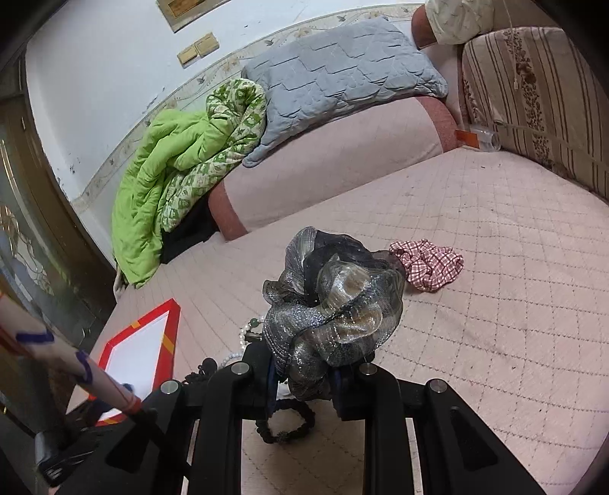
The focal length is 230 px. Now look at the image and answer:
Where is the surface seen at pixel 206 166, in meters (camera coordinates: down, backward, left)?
(-0.285, -0.611, 0.277)

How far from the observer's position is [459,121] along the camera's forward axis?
476 millimetres

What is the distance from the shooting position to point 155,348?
1.200ft

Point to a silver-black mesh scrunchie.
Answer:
(335, 305)

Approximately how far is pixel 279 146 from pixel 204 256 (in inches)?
14.97

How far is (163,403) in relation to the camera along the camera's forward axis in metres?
0.05

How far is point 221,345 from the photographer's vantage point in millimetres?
319

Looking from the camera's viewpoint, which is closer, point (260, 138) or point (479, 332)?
point (479, 332)

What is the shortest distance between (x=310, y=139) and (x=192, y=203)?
40.7cm

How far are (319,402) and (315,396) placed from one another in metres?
0.11

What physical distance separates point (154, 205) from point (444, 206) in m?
0.84

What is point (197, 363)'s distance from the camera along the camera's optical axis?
307 mm

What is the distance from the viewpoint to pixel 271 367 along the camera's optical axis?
0.273 ft

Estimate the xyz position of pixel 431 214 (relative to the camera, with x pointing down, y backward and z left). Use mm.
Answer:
(-80, -339, -218)

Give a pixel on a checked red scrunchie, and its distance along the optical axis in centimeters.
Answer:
[428,265], 23.0 centimeters

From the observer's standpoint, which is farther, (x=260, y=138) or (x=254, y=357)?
(x=260, y=138)

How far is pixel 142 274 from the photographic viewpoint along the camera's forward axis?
67.3 cm

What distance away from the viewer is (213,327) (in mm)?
361
